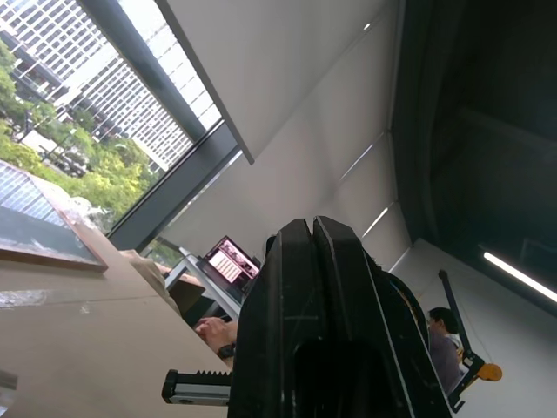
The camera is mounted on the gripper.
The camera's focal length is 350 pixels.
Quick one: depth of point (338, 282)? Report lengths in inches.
2.5 inches
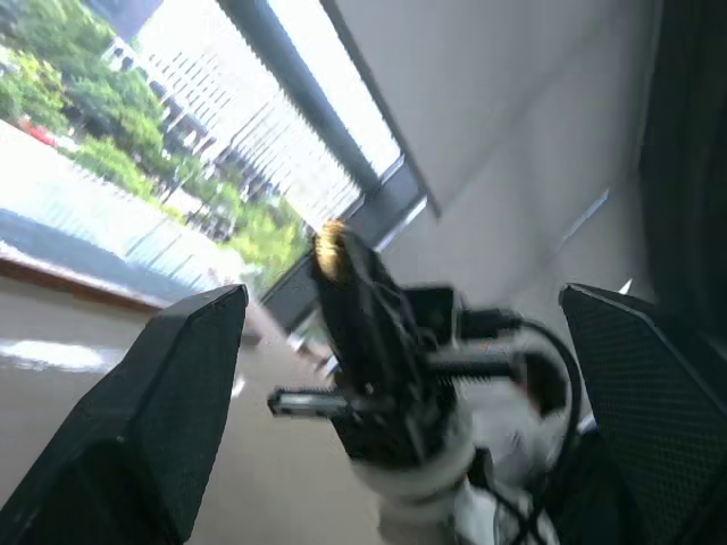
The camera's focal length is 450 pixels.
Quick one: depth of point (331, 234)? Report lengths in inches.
6.7 inches
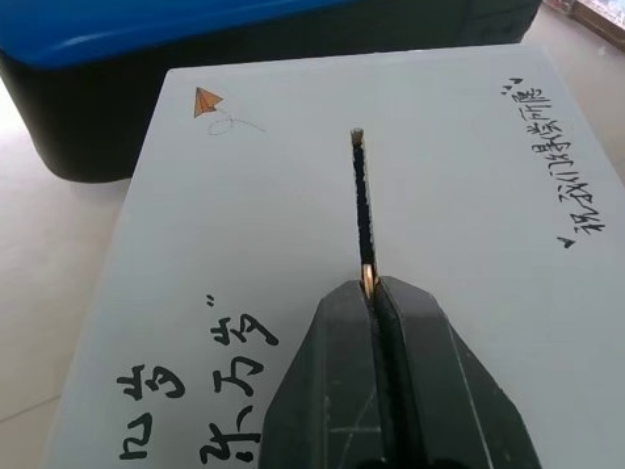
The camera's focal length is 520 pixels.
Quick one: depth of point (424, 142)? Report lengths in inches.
5.5 inches
